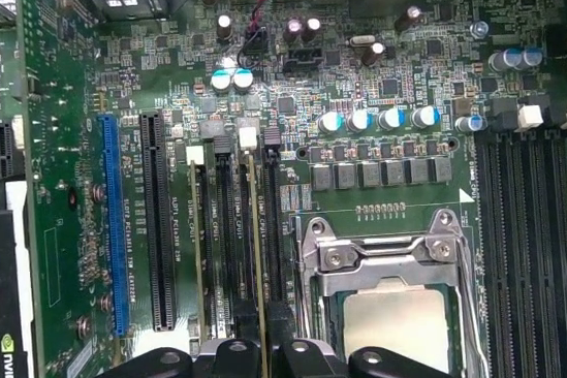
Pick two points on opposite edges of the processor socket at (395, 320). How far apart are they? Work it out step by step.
Physical size: about 4.4 cm
Opposite edges: (344, 312), (447, 329)
Size in pixels = sqrt((447 - 344)^2 + (329 - 312)^2) = 104 px
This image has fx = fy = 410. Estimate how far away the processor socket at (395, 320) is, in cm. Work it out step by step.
Distance from the camera = focal length * physical size / size in pixels = 410 * 4.4 / 104 = 17.3 cm
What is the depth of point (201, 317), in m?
0.16
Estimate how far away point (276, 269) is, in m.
0.17
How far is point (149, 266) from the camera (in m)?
0.17
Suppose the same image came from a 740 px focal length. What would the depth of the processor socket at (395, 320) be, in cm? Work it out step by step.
Distance from the camera = focal length * physical size / size in pixels = 740 * 4.4 / 104 = 31.3 cm
